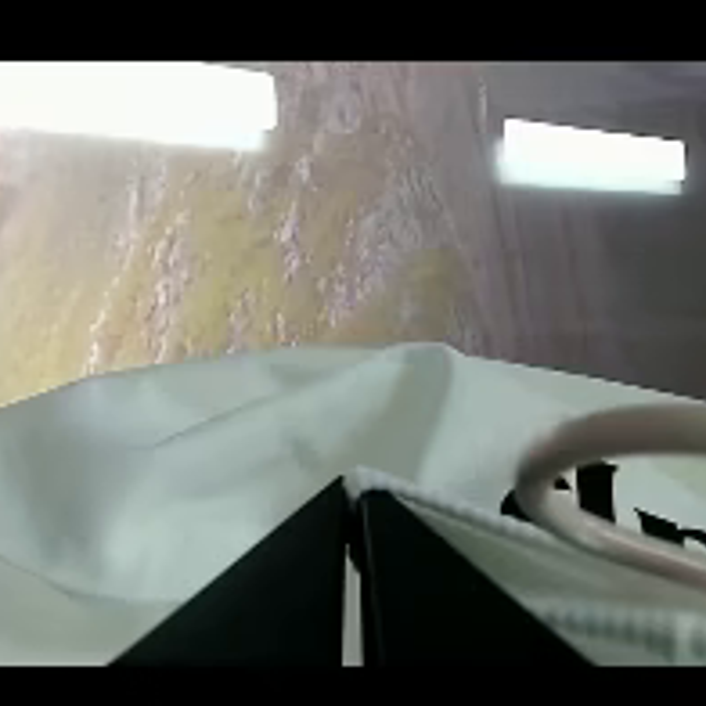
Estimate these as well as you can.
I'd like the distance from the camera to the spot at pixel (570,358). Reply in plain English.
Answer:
The spot at pixel (570,358) has a depth from the camera of 45.2 centimeters.
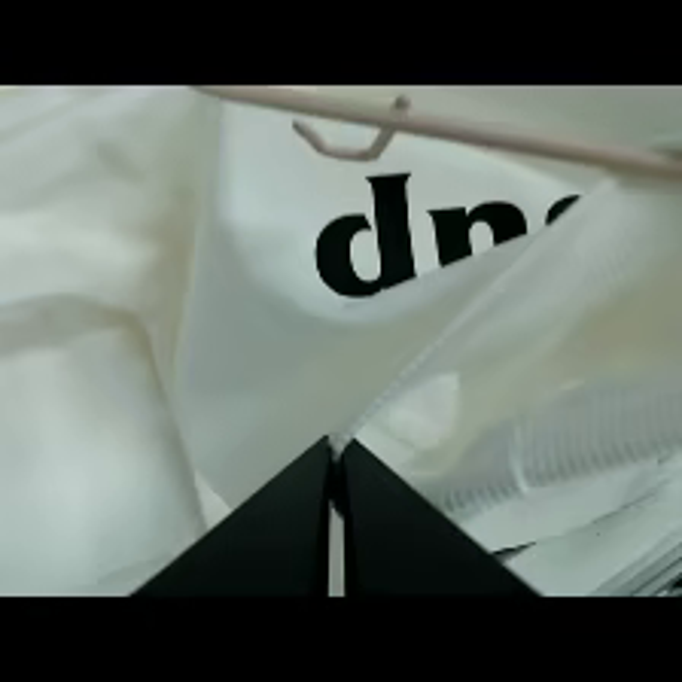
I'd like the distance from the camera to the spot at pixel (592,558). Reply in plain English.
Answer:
The spot at pixel (592,558) has a depth from the camera of 48.1 centimeters.
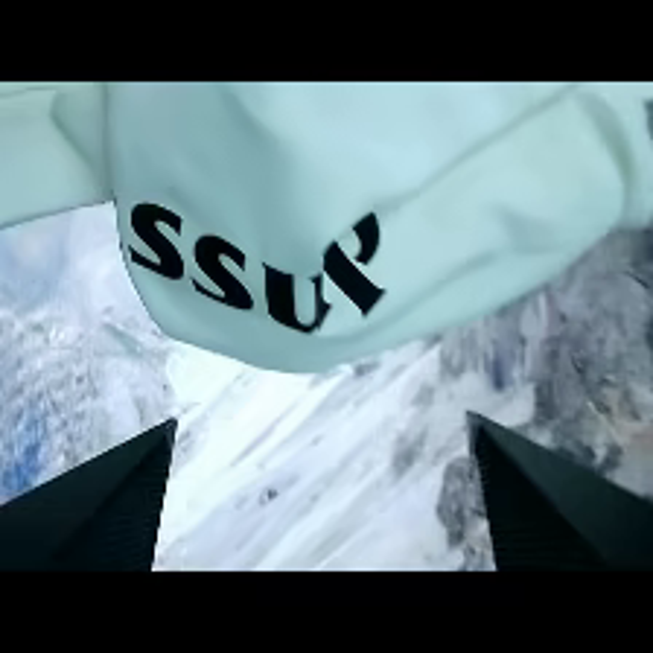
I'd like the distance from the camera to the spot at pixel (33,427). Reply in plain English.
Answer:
The spot at pixel (33,427) has a depth from the camera of 32.8 centimeters.
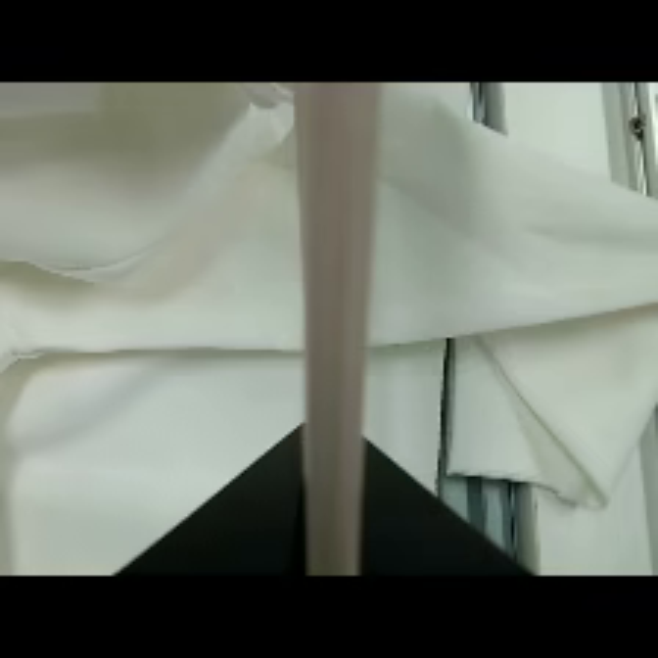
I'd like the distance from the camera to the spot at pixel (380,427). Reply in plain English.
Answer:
The spot at pixel (380,427) has a depth from the camera of 29.2 centimeters.
